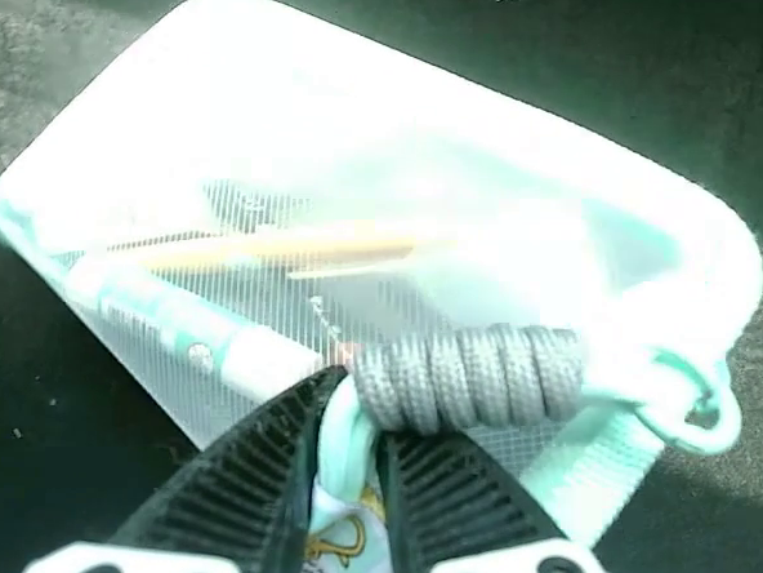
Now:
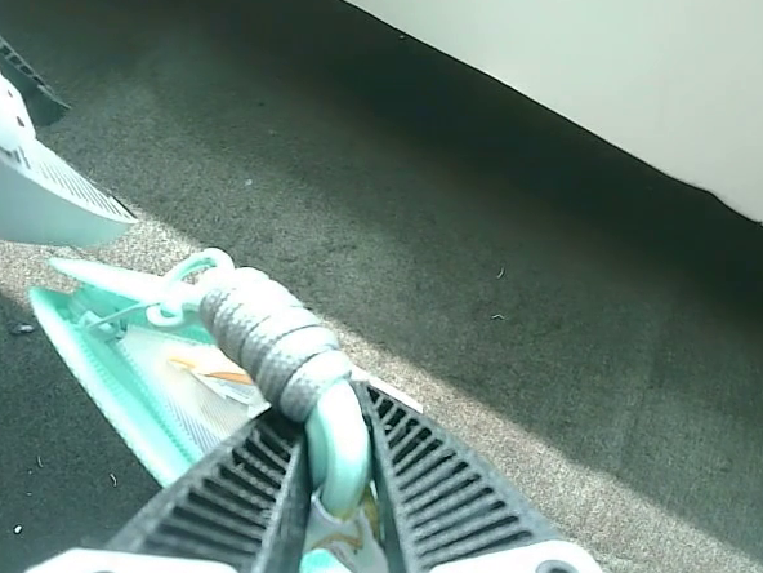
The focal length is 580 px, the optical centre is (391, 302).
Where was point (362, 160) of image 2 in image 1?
out of view
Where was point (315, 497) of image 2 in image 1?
moved
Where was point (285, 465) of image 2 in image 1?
on the gripper
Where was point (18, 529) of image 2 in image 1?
out of view
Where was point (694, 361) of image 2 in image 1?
out of view
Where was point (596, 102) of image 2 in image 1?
out of view
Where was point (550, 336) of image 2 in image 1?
[597, 13]
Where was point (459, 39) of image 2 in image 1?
out of view
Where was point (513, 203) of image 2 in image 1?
out of view
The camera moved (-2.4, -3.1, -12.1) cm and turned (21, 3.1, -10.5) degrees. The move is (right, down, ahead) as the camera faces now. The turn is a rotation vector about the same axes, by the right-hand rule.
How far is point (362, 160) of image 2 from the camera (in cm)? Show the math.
Same point in image 1: out of view, so can't triangulate
Depth by eye: about 42.3 cm
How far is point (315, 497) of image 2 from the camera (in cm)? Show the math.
Same point in image 1: it moved, so can't triangulate
Depth by eye: about 11.4 cm
